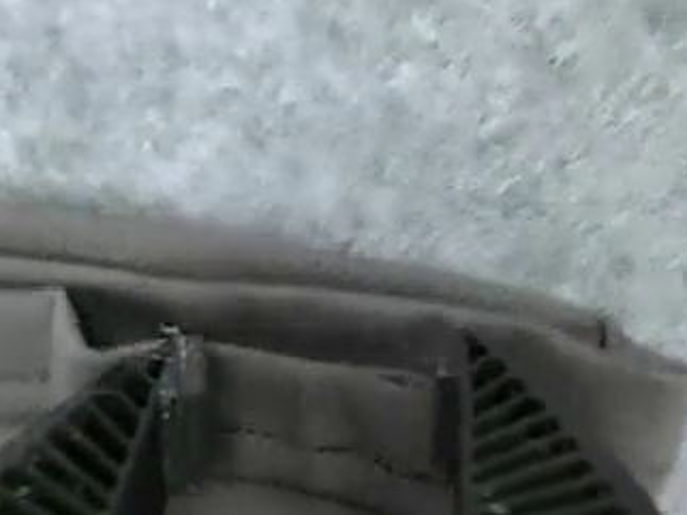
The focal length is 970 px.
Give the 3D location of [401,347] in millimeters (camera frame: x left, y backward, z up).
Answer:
(-8, -132, -12)

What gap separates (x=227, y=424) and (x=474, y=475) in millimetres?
39

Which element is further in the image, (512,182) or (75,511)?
(512,182)

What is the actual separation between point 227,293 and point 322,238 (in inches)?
0.59

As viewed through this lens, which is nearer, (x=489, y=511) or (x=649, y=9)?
(x=489, y=511)

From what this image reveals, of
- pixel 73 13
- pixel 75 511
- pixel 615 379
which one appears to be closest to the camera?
pixel 75 511

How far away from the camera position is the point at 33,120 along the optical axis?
0.387 feet

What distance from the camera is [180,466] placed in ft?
0.401

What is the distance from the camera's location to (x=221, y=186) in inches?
4.96

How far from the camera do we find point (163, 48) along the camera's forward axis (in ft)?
0.392

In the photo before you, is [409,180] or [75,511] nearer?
[75,511]

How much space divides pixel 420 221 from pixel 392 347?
17 millimetres

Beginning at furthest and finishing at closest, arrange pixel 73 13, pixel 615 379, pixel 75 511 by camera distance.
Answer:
pixel 615 379 > pixel 73 13 > pixel 75 511

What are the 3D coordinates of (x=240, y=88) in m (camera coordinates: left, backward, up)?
(0.013, -0.123, 0.022)

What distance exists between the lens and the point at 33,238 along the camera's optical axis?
11.8cm

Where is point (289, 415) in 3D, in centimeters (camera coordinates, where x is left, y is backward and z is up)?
(0.7, -13.0, -2.1)

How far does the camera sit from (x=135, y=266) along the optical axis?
122 millimetres

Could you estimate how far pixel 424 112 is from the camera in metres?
0.129

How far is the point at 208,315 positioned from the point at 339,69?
0.036 m

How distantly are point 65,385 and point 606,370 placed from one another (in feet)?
0.238

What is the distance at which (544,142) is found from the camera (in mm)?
133

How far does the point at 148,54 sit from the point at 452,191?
0.146ft

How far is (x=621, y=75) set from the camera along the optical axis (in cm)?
13.3
